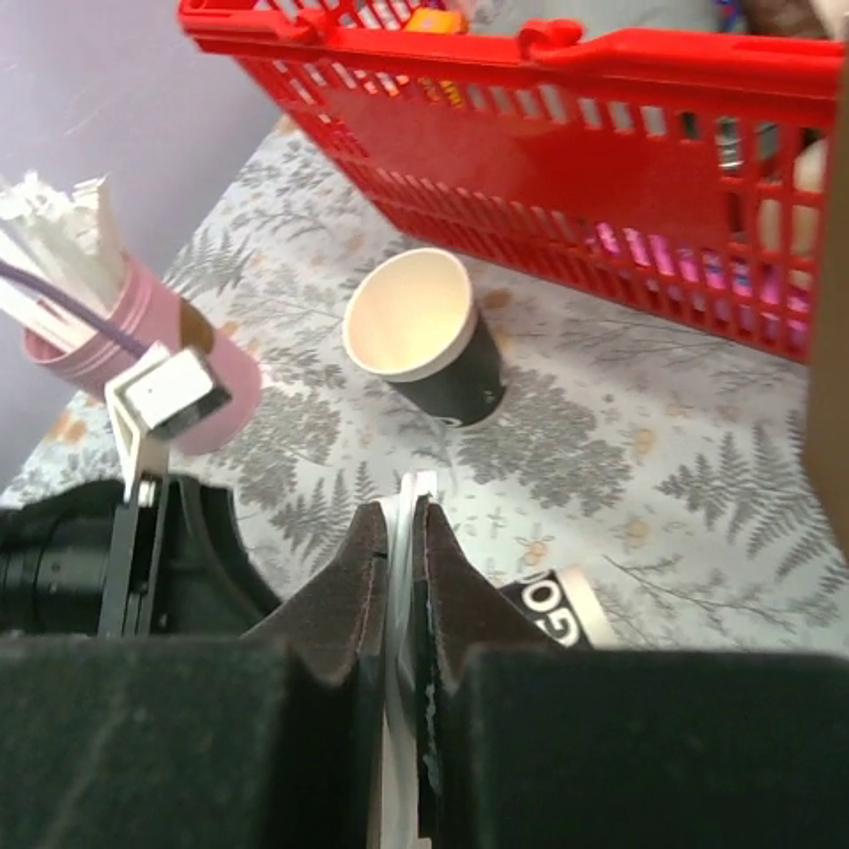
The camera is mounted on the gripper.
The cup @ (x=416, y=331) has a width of 7.9 cm.
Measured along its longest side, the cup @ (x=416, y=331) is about 11.6 cm.
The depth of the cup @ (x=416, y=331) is 46.0 cm.
